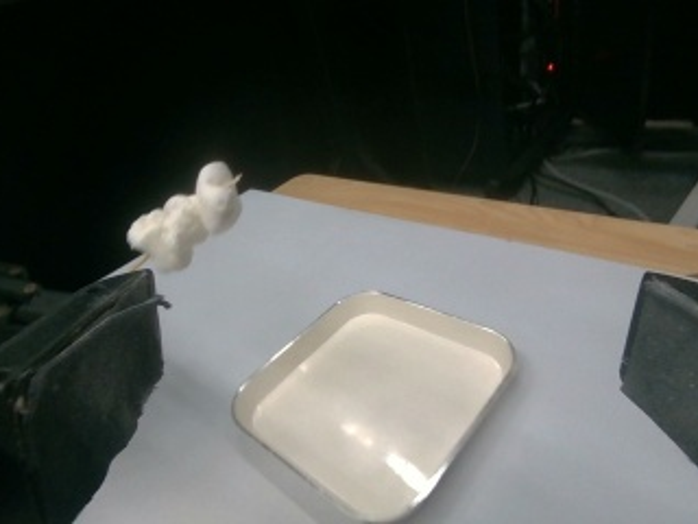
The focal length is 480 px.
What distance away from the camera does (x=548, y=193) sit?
1.723m

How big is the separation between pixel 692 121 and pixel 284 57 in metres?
1.482

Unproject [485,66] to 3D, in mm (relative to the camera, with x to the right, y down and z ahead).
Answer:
(419, -602, 1461)

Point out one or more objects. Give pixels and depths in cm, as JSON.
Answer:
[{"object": "marshmallows", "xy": [184, 225], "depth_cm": 19.5}]

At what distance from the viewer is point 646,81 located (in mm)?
1414

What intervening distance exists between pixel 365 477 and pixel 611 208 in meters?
1.572

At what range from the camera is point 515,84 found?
1700 millimetres

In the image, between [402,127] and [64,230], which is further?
[402,127]

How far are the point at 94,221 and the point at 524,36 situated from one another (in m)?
1.543

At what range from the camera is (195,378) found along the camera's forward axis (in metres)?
0.377

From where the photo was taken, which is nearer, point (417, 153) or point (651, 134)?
point (417, 153)

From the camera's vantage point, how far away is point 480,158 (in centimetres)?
162.8

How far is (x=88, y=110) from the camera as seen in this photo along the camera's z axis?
104.9 centimetres

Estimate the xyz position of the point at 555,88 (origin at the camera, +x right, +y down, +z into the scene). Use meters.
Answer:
(0.806, -0.680, 1.860)

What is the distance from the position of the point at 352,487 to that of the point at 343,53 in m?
1.547

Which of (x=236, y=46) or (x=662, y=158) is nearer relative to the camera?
(x=236, y=46)

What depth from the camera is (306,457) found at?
0.949 ft

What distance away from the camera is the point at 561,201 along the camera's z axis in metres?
1.645
